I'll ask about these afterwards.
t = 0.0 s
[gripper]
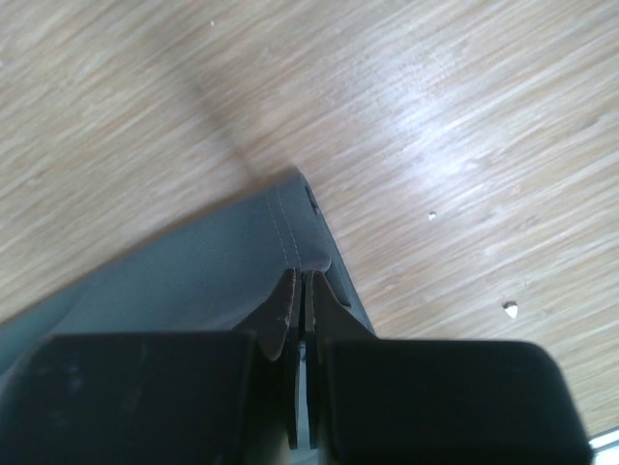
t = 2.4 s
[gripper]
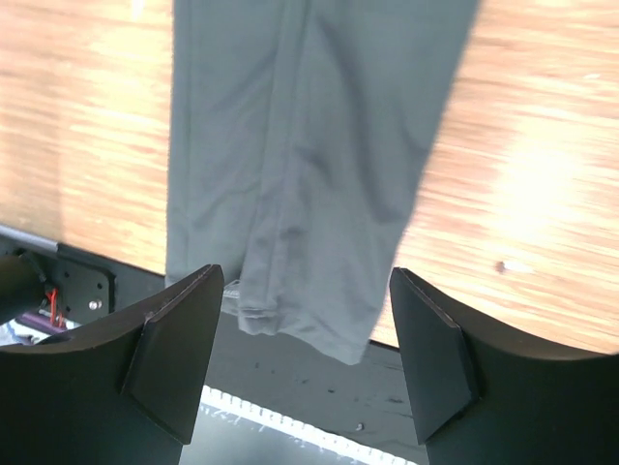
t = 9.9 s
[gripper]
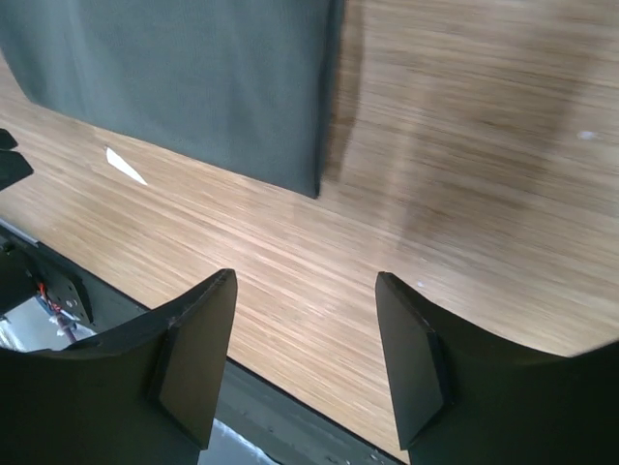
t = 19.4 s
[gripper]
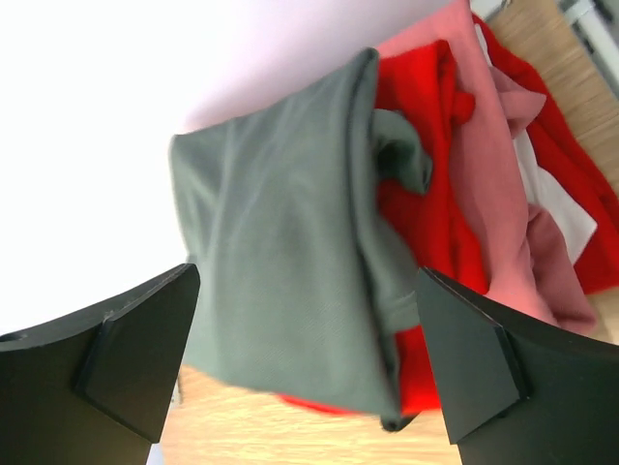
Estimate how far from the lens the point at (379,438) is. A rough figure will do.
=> The z-distance from the camera to the point at (379,438) is 366 mm.
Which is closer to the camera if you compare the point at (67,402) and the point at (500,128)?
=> In the comparison between the point at (67,402) and the point at (500,128), the closer to the camera is the point at (67,402).
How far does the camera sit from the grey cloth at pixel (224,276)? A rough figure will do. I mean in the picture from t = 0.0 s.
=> In camera coordinates, the grey cloth at pixel (224,276) has a depth of 224 mm.
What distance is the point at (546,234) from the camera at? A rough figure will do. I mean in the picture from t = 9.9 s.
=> The camera sees the point at (546,234) at a depth of 125 mm.
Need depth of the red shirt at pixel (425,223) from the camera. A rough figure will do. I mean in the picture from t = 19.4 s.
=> The distance between the lens and the red shirt at pixel (425,223) is 194 mm.
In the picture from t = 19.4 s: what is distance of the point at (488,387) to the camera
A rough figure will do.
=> From where the picture was taken, the point at (488,387) is about 89 mm away.
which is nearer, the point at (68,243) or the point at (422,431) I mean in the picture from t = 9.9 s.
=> Out of the point at (68,243) and the point at (422,431), closest to the camera is the point at (422,431).
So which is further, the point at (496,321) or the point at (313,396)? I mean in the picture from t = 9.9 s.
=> Comparing the point at (313,396) and the point at (496,321), the more distant object is the point at (313,396).
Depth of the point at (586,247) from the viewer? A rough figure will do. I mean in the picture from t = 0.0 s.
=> The z-distance from the camera to the point at (586,247) is 230 mm.
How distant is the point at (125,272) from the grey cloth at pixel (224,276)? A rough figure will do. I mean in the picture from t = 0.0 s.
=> The point at (125,272) lies at a distance from the grey cloth at pixel (224,276) of about 58 mm.
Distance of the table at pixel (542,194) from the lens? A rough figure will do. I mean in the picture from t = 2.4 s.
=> Judging by eye, the table at pixel (542,194) is 253 mm from the camera.
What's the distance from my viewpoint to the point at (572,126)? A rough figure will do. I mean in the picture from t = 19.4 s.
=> The depth of the point at (572,126) is 216 mm.
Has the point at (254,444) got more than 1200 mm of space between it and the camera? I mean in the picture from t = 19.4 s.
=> no
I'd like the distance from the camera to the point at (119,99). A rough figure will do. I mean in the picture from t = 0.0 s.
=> Relative to the camera, the point at (119,99) sits at a depth of 187 mm.
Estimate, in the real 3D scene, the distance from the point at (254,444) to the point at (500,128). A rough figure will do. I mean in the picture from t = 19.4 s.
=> The point at (254,444) and the point at (500,128) sit about 552 mm from each other.
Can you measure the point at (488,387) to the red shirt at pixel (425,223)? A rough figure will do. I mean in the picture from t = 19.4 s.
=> From the point at (488,387) to the red shirt at pixel (425,223) it is 114 mm.
